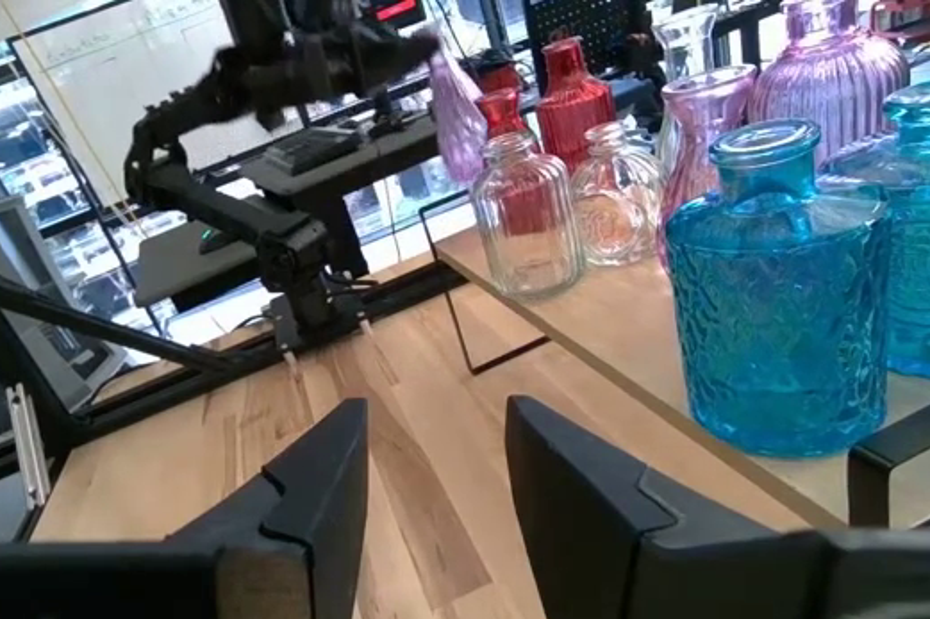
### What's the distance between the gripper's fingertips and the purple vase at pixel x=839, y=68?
around 27cm

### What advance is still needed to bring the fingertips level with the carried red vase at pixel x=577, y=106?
around 38cm

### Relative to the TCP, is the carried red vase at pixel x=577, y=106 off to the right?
yes

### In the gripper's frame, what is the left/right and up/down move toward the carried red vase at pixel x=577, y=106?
right 14cm and up 5cm

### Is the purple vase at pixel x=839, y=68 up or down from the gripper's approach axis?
up

